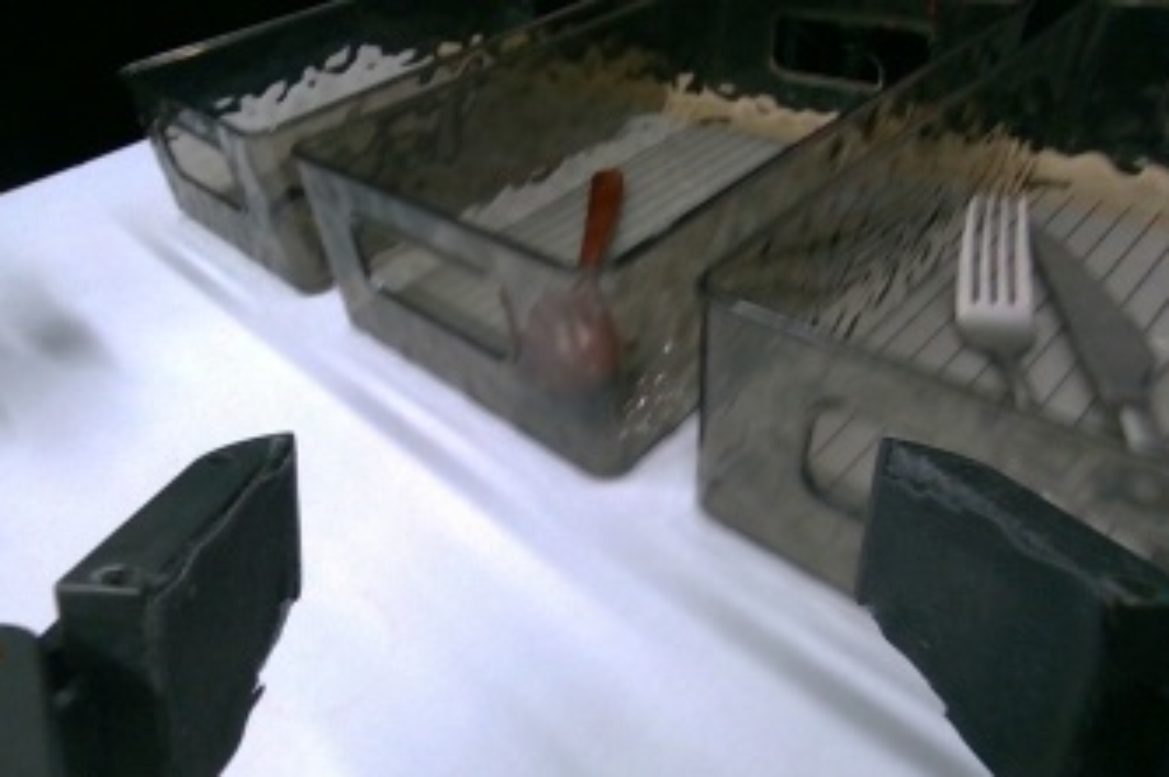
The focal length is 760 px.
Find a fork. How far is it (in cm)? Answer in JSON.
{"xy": [995, 271], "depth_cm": 28.5}
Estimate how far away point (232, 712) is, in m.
0.07
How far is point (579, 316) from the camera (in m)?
0.20
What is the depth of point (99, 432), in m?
0.30
